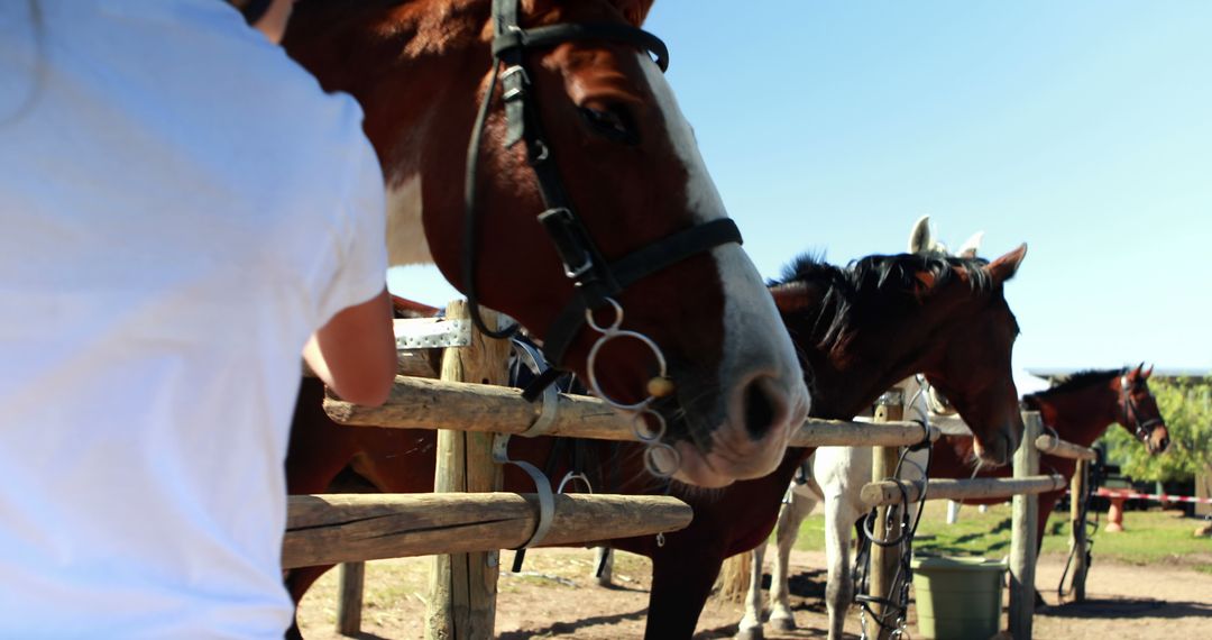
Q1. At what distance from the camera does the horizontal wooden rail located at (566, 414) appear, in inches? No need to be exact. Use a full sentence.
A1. The estimated depth of the horizontal wooden rail located at (566, 414) from the camera is 128 inches.

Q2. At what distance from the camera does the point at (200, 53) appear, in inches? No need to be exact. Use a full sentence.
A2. The estimated depth of the point at (200, 53) from the camera is 74 inches.

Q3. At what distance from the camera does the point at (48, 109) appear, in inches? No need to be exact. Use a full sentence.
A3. The estimated depth of the point at (48, 109) from the camera is 72 inches.

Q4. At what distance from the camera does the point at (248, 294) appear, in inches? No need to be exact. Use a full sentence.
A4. The estimated depth of the point at (248, 294) from the camera is 73 inches.

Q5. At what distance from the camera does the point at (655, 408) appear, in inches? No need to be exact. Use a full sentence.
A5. The estimated depth of the point at (655, 408) from the camera is 97 inches.

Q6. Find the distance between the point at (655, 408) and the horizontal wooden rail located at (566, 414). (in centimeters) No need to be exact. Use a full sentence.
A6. Between the point at (655, 408) and the horizontal wooden rail located at (566, 414), the distance is 81 centimeters.

